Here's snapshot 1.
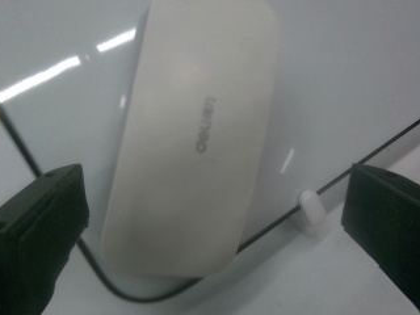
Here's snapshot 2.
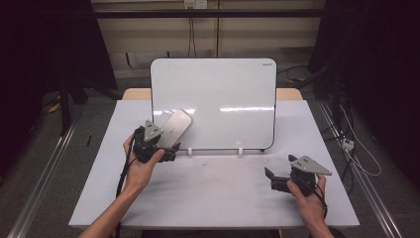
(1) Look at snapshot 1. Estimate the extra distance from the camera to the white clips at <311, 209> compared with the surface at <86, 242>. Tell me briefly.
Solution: Just about 4.3 cm.
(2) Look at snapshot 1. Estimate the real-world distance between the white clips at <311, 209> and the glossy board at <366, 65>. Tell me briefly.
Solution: Looks like 9.6 cm.
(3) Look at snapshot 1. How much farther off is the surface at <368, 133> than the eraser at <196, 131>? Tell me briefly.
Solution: Around 7.5 cm, I think.
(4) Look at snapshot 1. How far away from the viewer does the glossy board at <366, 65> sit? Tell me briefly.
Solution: Estimated at 18.3 cm.
